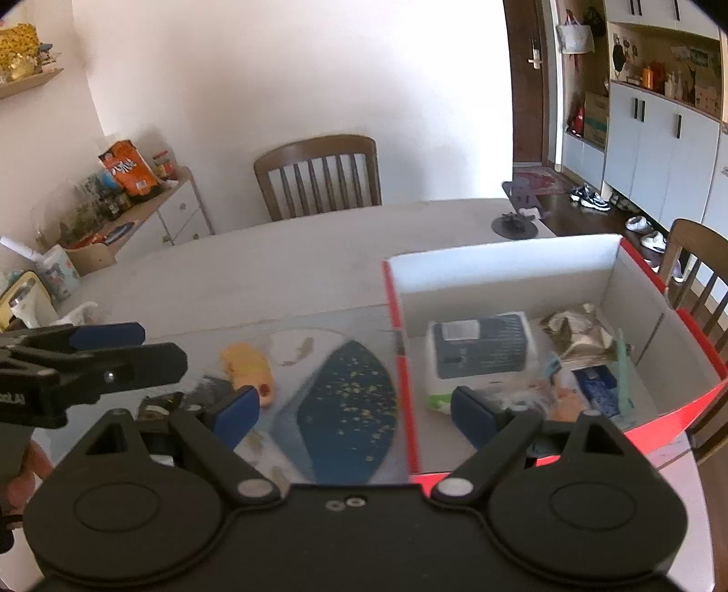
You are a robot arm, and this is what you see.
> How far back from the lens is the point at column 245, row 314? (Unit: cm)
47 centimetres
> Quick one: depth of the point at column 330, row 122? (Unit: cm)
110 centimetres
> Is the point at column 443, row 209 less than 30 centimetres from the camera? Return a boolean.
false
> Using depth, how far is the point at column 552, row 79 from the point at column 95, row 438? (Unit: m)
3.30 metres
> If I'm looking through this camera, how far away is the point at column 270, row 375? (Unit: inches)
13 inches
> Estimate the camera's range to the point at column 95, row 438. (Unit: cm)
6 centimetres
